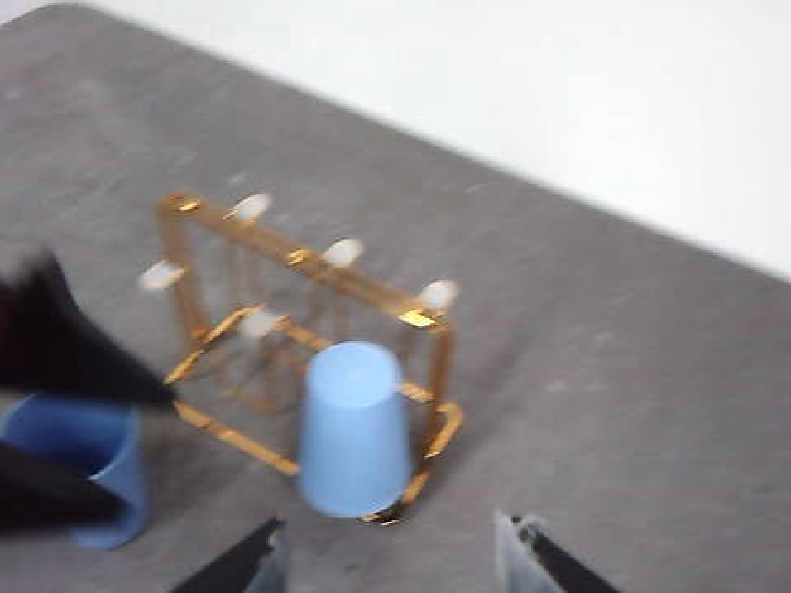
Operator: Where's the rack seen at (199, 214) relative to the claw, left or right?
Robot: The answer is left.
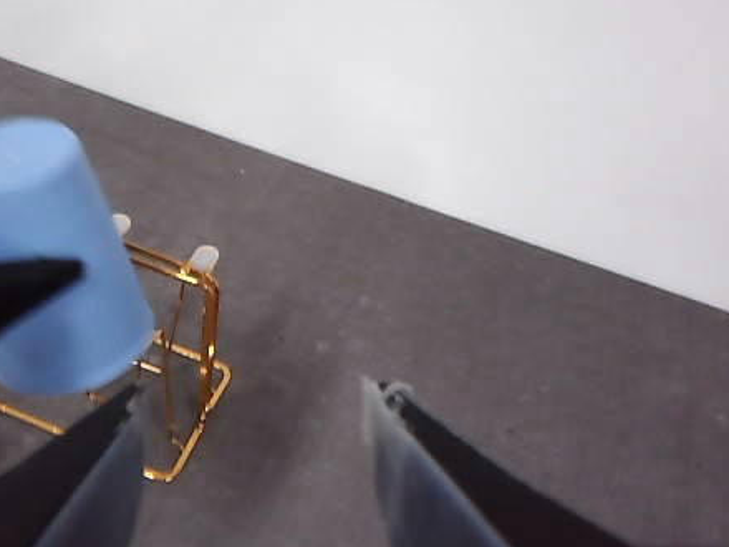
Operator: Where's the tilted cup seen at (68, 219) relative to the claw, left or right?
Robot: The answer is left.
